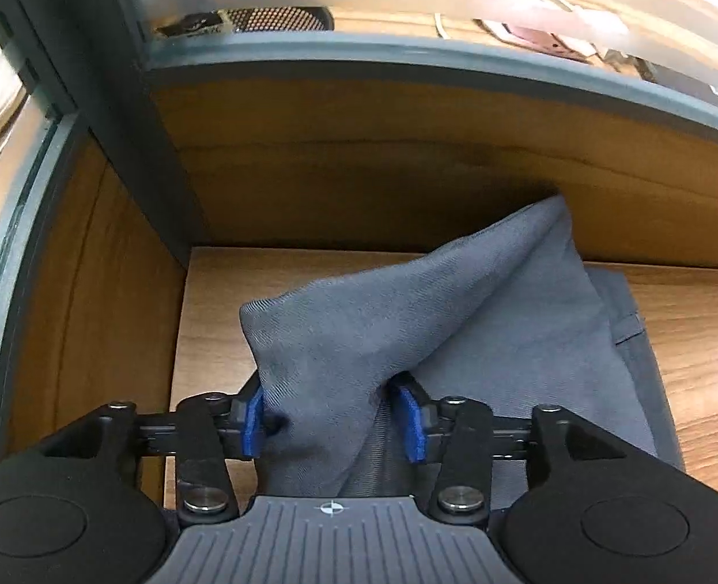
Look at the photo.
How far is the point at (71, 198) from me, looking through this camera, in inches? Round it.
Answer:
about 5 in
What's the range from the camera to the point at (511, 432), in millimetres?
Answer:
about 96 mm
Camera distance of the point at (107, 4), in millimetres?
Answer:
about 97 mm
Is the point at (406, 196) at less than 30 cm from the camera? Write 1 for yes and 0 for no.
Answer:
1
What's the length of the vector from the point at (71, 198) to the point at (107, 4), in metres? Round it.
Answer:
about 0.07 m
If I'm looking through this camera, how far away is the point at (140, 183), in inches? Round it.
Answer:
about 7 in
